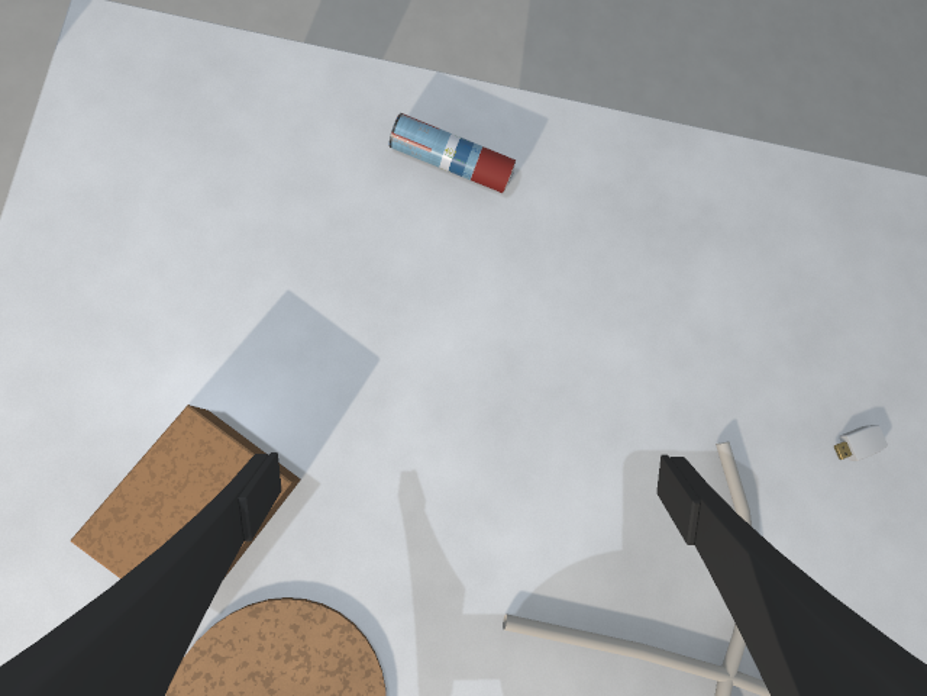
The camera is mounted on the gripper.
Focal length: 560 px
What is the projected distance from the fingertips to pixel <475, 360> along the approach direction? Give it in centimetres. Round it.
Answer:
14 centimetres forward.
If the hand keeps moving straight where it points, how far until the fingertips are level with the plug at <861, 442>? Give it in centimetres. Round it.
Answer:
14 centimetres forward.
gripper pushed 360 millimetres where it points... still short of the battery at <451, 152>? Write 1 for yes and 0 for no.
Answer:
0
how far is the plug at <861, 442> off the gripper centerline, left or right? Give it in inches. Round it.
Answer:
Something like 8 inches right.
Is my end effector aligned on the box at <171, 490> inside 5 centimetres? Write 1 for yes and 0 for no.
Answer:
0
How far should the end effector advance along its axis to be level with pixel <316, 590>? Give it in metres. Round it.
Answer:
0.08 metres ahead.
